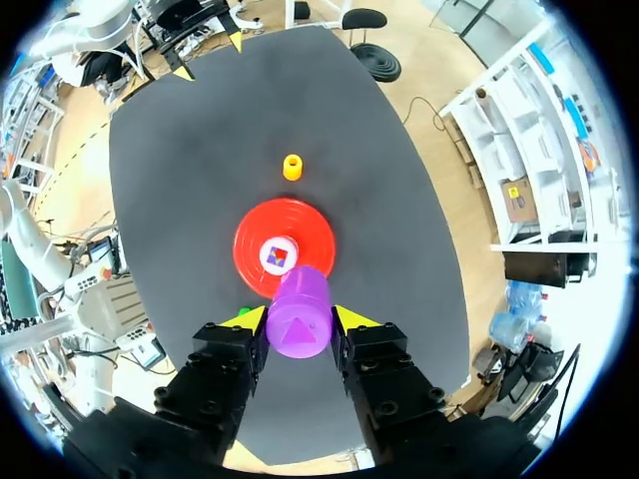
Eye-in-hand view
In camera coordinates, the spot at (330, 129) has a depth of 14.7 in.
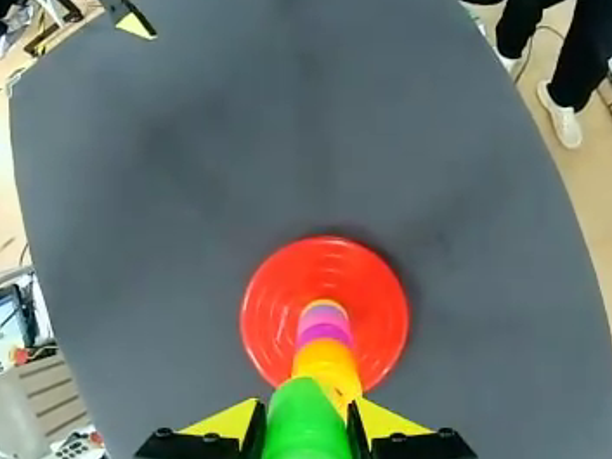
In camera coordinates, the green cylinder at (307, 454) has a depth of 3.9 in.
